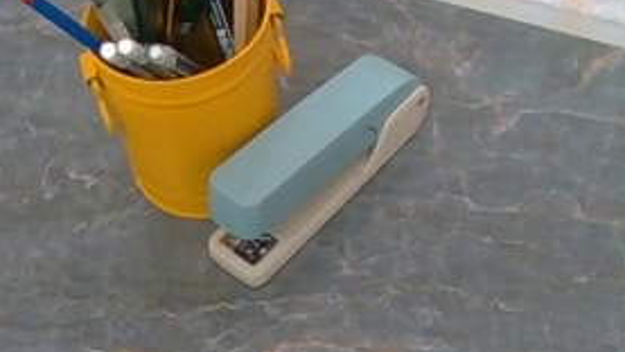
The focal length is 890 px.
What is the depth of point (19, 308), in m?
0.50
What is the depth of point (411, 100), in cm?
49.3
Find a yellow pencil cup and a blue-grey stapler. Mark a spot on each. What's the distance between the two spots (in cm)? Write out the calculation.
Yellow pencil cup: at (179, 125), depth ≈ 44.3 cm
Blue-grey stapler: at (278, 188), depth ≈ 44.3 cm
Difference across the image ≈ 5.9 cm
Depth difference = 44.3 - 44.3 = 0.0 cm
Total distance = √(difference across the image² + depth difference²) = √(5.9² + 0.0²) = 5.9 cm
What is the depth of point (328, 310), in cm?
47.5
